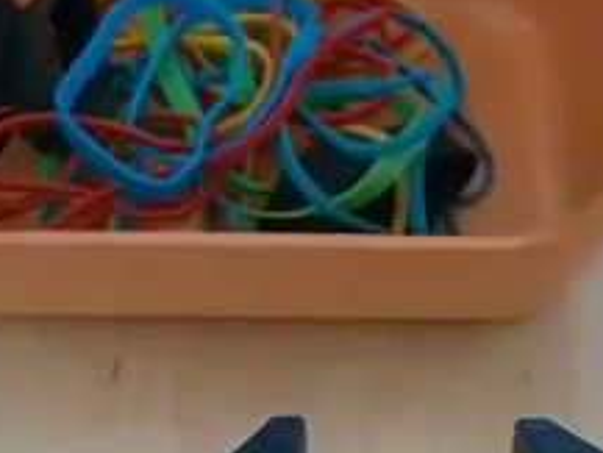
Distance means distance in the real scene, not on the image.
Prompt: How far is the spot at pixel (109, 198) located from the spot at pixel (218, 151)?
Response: 29 millimetres

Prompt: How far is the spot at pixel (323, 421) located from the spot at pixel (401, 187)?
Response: 59 millimetres

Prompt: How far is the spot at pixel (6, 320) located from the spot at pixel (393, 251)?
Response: 105 millimetres

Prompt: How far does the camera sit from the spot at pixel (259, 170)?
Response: 227 millimetres

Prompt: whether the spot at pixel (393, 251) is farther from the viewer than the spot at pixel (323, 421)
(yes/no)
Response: no

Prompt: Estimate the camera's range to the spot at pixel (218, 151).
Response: 222 millimetres

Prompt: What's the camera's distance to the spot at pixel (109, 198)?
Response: 222 millimetres

